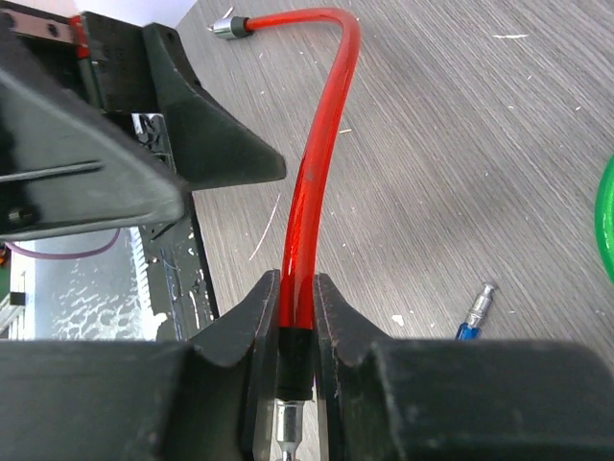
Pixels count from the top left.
Q1. Looking at this photo, what's the depth of pixel (423, 176)? I need it in metres.
A1. 0.315m

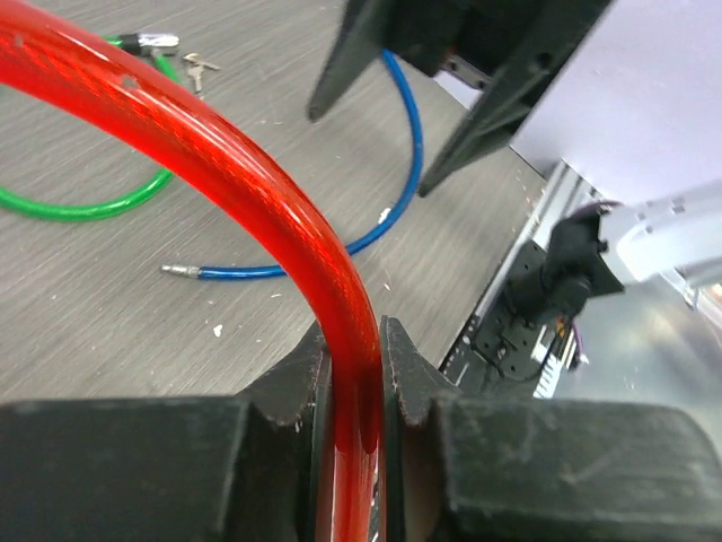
Q2. Looking at this photo, what's the depth of pixel (688, 86)? I need it in metres.
A2. 0.569m

